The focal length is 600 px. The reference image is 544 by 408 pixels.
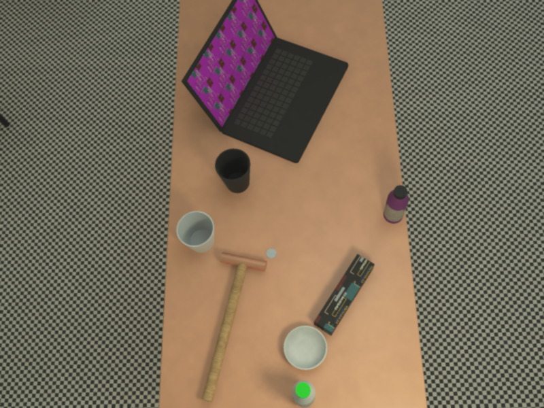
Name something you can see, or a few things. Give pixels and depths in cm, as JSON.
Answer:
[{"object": "bowl", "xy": [305, 347], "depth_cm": 137.4}, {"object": "hammer", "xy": [229, 315], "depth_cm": 139.2}, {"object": "cup", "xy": [196, 231], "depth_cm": 150.1}, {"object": "bottle", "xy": [303, 394], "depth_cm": 120.0}]

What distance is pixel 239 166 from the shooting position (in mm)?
1533

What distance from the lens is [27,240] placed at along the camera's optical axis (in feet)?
8.194

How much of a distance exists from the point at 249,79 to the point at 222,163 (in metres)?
0.288

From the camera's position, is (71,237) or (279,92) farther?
(71,237)

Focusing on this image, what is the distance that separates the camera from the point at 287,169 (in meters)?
1.554

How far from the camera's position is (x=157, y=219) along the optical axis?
8.179 ft

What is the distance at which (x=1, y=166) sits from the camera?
8.663 feet

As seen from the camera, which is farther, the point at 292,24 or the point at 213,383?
the point at 292,24

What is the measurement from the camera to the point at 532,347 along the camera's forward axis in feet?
7.211

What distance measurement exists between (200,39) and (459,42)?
1470mm

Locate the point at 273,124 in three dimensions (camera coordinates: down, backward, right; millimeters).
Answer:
(-209, -1592, 4)

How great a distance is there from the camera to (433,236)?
2.385m

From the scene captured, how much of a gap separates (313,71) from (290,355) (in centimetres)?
76.3

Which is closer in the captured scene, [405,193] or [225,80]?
[405,193]

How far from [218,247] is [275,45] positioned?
1.992ft

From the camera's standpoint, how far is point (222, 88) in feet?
5.107

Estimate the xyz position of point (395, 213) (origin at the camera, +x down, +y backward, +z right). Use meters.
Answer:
(0.023, -1.418, 0.290)
